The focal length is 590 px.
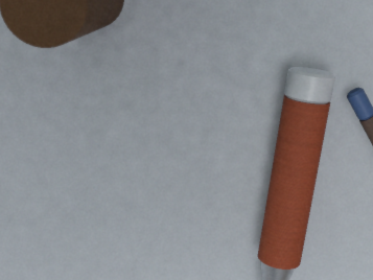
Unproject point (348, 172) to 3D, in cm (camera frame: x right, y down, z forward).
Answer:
(6.8, 1.4, 24.6)

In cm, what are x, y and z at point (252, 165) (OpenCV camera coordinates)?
(2.8, 1.1, 24.8)

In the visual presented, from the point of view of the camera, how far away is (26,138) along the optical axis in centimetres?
25.0

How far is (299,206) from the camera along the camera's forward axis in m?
0.232

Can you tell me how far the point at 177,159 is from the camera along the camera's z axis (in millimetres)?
249

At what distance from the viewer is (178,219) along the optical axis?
0.839 feet

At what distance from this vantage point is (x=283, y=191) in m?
0.232

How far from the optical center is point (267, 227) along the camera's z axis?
239 mm

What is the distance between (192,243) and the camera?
258 millimetres

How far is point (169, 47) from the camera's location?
237 millimetres

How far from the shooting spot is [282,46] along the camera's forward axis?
234 mm
